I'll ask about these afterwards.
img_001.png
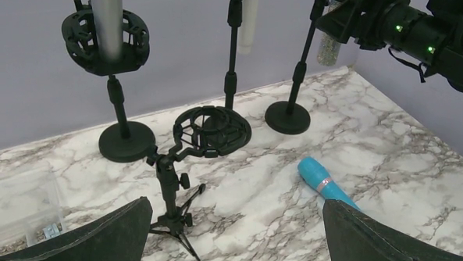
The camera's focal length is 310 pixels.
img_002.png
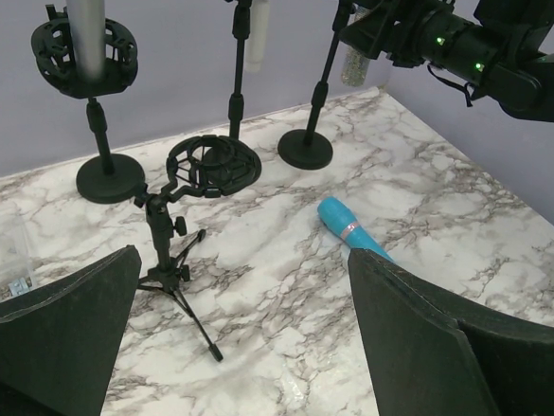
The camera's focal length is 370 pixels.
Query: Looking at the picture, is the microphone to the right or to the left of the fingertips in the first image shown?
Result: Left.
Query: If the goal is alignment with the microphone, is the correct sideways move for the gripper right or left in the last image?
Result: Left.
